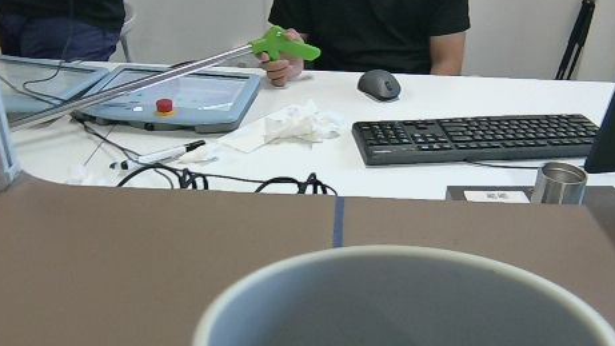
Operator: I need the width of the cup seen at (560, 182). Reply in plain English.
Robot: Just about 5.4 cm.
